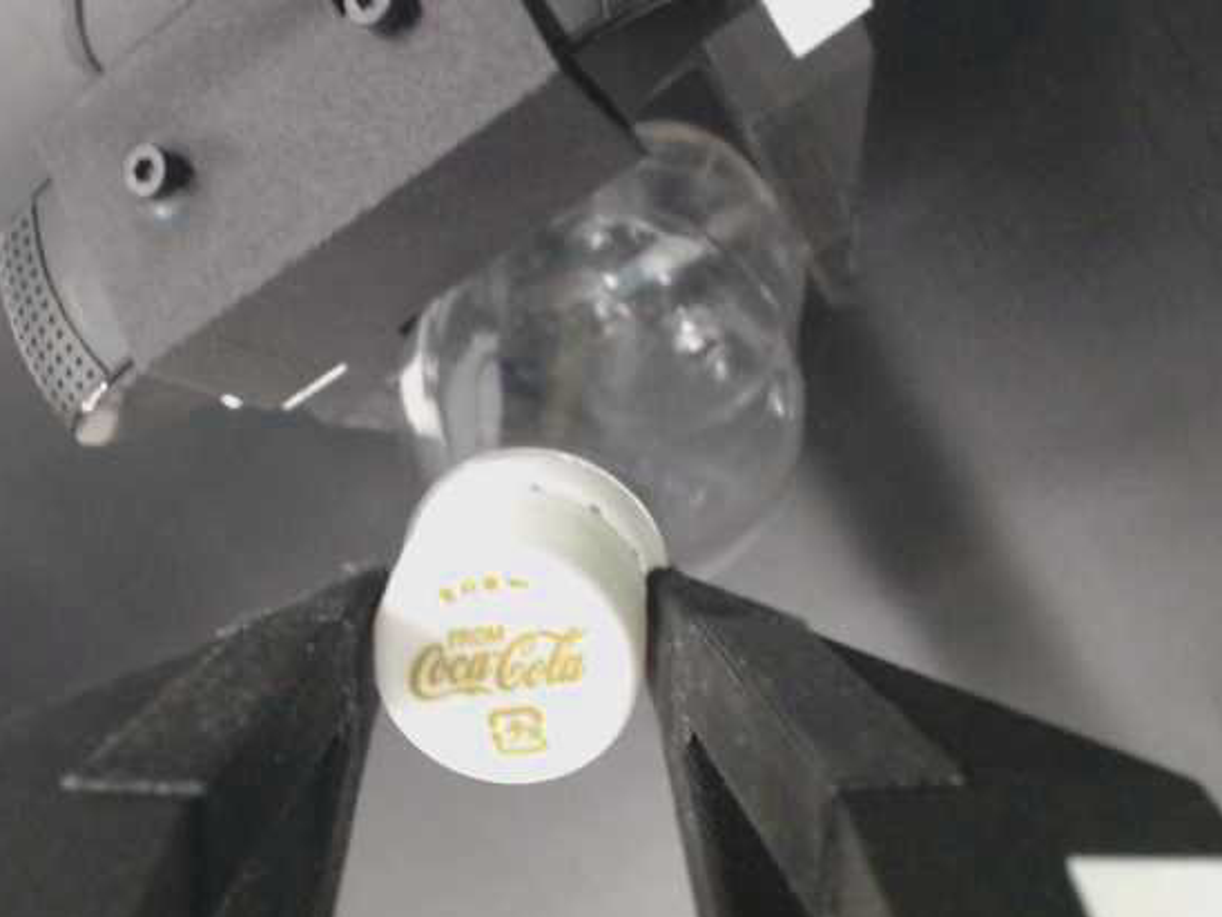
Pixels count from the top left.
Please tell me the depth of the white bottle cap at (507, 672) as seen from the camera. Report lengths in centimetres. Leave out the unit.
17.0
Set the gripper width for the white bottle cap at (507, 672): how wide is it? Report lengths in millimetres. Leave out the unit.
31
